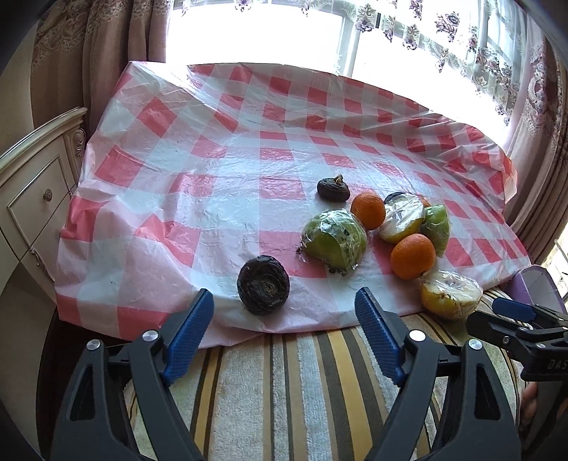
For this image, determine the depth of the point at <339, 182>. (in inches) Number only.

10.1

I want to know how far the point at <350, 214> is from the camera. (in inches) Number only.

7.5

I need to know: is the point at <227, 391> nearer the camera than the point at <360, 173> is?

yes

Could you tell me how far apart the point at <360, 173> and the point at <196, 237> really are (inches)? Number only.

11.0

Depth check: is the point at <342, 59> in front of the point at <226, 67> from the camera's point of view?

no

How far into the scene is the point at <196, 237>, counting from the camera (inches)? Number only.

7.5

